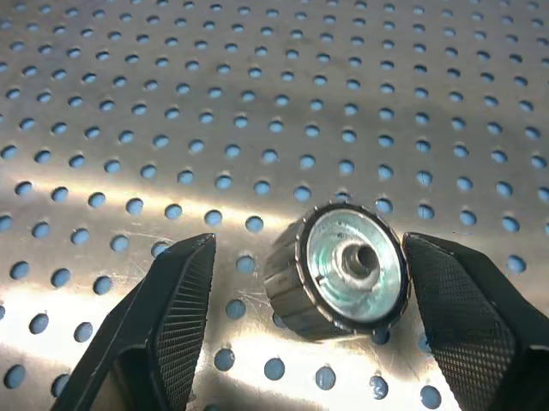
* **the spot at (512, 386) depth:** 6 centimeters.
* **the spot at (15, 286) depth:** 12 centimeters.
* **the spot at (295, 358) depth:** 11 centimeters.
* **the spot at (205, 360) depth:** 11 centimeters.
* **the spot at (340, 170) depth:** 14 centimeters.
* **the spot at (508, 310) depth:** 6 centimeters.
